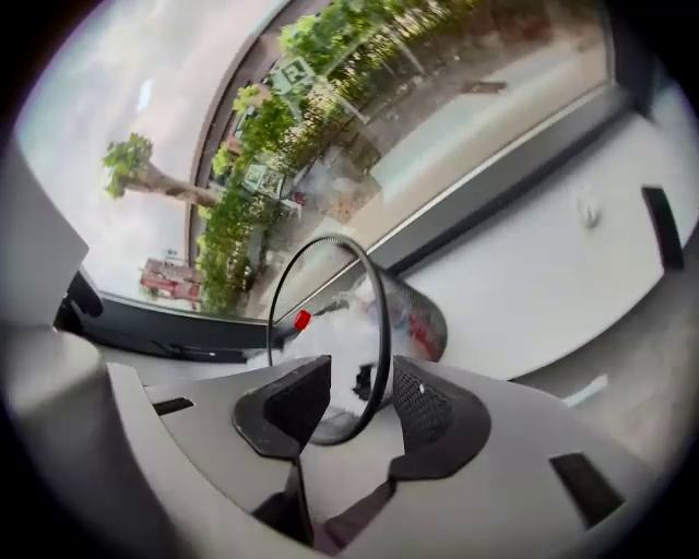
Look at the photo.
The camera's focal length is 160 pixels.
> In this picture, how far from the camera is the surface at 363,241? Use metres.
0.356 meters
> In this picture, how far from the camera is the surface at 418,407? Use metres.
0.066 meters
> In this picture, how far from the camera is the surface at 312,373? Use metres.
0.080 meters
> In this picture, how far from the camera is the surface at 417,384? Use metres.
0.068 meters
